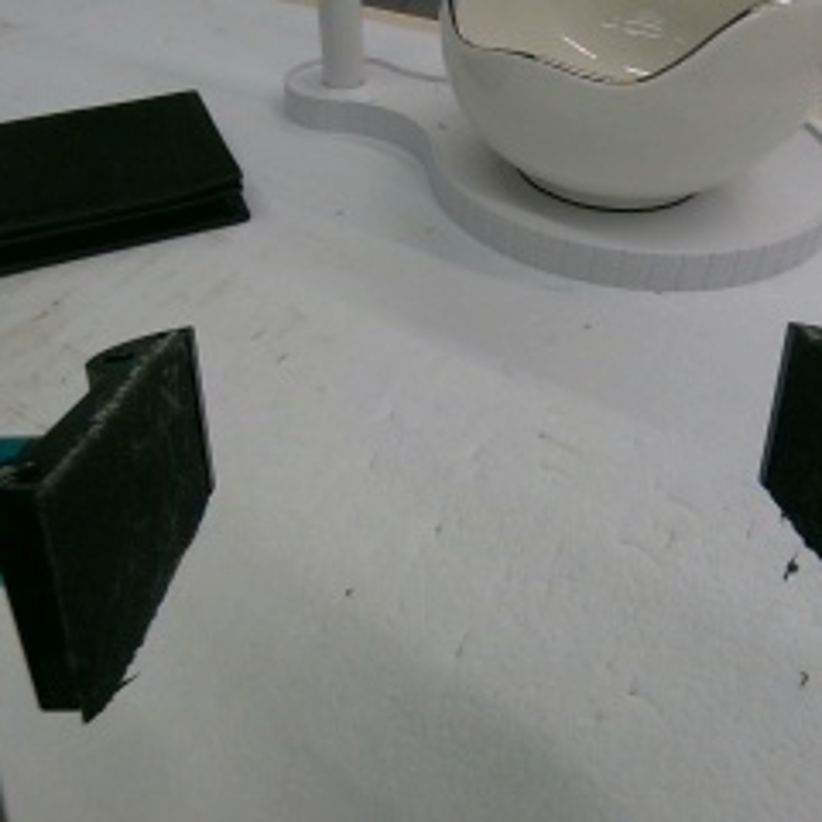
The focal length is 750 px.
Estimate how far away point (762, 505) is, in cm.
19.2
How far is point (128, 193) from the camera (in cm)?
27.4
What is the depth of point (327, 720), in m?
0.15
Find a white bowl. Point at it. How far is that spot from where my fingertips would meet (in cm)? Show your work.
Where the fingertips would meet: pixel (486, 453), depth ≈ 11.2 cm
White bowl: pixel (631, 94), depth ≈ 21.5 cm
Ahead = object depth - fingertip depth = 21.5 - 11.2 = 10.3 cm
Right of the fingertips ≈ 5.0 cm
Down from the fingertips ≈ -9.8 cm
Straight-line distance = √(ahead² + right² + down²) = √(10.3² + 5.0² + (-9.8)²) = 15.1 cm
